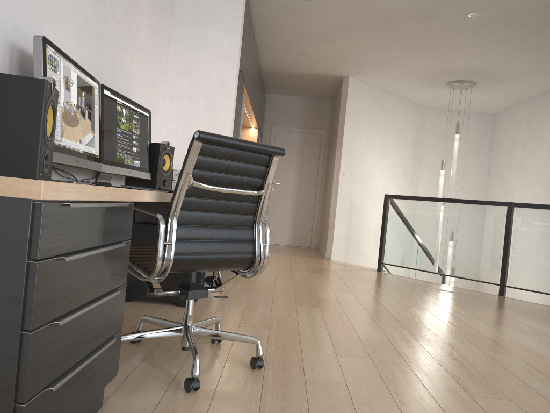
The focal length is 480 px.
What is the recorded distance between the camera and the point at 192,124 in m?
4.01

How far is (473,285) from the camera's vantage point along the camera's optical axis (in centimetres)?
853

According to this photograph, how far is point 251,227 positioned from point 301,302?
5.60ft

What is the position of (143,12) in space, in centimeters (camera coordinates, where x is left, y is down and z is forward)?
(92, -135, 332)

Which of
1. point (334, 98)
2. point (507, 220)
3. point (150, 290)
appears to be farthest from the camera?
point (334, 98)

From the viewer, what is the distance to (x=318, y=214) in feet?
28.1

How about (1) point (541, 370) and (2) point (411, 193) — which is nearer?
(1) point (541, 370)

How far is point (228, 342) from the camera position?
250cm

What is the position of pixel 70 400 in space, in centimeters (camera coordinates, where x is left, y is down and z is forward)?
(54, 51, 125)

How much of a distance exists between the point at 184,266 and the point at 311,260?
4.93 meters

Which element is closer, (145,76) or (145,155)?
(145,155)

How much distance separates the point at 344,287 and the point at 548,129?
4.22 m

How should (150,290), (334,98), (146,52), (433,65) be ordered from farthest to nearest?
(334,98)
(433,65)
(146,52)
(150,290)

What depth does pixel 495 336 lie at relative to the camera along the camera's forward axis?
10.5 ft

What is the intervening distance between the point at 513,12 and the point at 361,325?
10.7 ft

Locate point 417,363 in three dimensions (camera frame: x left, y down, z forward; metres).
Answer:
(-0.73, 0.81, 2.45)

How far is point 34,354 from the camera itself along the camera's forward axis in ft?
3.39

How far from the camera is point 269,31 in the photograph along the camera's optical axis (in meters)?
5.48

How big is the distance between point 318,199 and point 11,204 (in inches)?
302

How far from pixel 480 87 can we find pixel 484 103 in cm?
98

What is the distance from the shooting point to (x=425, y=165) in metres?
8.53

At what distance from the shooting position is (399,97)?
7901 mm

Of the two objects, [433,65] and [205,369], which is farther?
[433,65]
